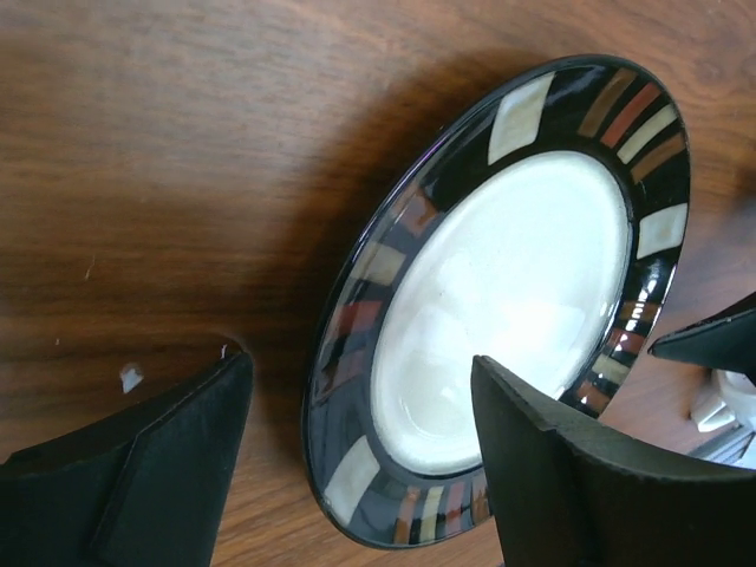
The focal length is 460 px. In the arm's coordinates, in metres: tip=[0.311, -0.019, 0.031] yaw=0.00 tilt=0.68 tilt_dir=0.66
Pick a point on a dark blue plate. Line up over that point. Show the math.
Dark blue plate: at (599, 105)
Going straight down, the gripper lands at: (356, 359)
Gap right in the picture ≈ 0.102 m
Gap up in the picture ≈ 0.075 m
Picture right, in the arm's axes = (cos(yaw), sin(yaw)) = (cos(0.00), sin(0.00)) = (1.000, 0.000)
Picture up, in the arm's axes = (-sin(yaw), cos(yaw)) = (0.000, 1.000)
Move = gap right × picture right + gap up × picture up = 0.102 × (1.000, 0.000) + 0.075 × (0.000, 1.000) = (0.102, 0.075) m
New position = tip + move = (0.311, -0.019) + (0.102, 0.075) = (0.413, 0.056) m
Distance to move = √(0.102² + 0.075²) = 0.127 m
Lined up before moving (within 0.02 m)? 0.127 ≥ 0.02, so no
